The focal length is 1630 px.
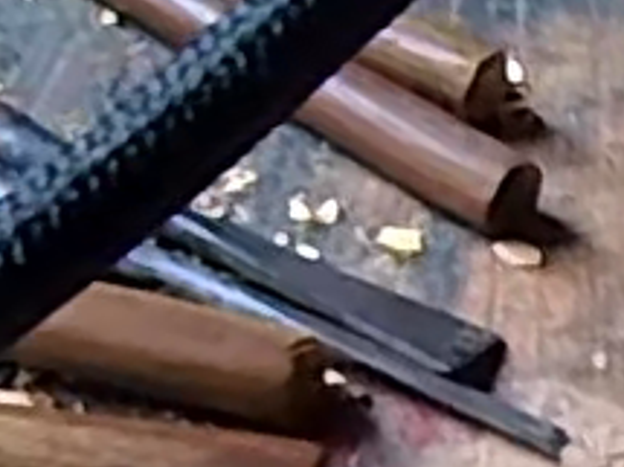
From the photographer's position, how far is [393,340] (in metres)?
0.298

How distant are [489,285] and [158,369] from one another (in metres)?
0.073

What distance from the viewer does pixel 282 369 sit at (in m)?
0.280

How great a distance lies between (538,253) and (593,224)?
0.018 m

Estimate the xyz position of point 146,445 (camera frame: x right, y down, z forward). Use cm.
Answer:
(-2.5, 3.3, 25.9)

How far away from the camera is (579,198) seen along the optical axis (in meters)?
0.349

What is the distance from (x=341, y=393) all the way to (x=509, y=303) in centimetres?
4.5

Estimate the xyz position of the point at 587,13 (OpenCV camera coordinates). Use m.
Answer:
(0.071, -0.057, 0.419)

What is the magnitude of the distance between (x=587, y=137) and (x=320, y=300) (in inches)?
3.67

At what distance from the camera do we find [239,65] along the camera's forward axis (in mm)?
376

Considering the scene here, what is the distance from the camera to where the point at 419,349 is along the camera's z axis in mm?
297

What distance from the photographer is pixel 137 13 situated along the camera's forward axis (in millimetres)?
397

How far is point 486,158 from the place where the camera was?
12.92 inches

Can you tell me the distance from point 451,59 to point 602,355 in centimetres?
8.6

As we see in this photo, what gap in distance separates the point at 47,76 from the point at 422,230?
3.91 inches

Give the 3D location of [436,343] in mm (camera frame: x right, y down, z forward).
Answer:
(23, 20, 300)

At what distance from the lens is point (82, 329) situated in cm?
28.8

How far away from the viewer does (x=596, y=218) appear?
0.344 meters
